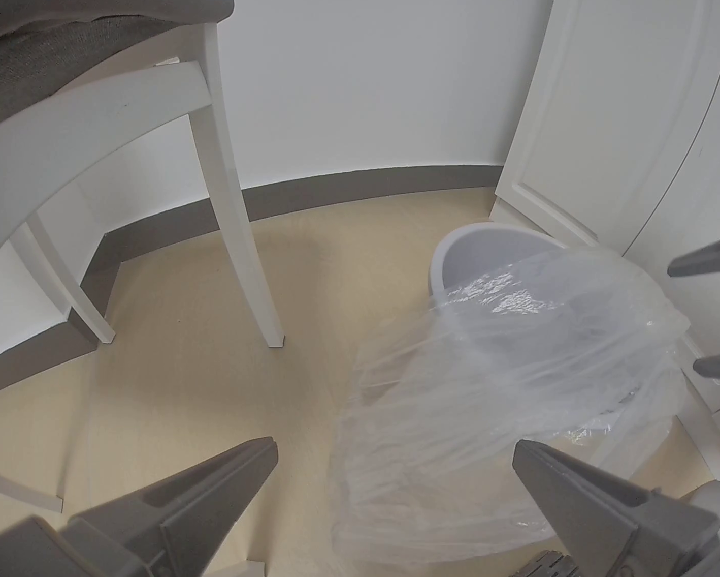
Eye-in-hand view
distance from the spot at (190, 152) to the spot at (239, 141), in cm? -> roughly 11.6 centimetres
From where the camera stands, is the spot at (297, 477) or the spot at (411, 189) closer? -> the spot at (297, 477)
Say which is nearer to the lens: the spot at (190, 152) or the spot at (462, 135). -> Closer: the spot at (190, 152)
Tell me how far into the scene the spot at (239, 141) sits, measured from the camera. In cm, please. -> Close to 55.2 centimetres.
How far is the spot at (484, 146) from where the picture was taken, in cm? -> It's 81.4 centimetres away.
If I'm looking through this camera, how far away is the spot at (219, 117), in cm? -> That's 19.5 centimetres.
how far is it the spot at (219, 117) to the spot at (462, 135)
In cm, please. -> They're about 79.9 centimetres apart.
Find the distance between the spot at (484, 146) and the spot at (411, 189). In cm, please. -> About 32.4 centimetres apart.
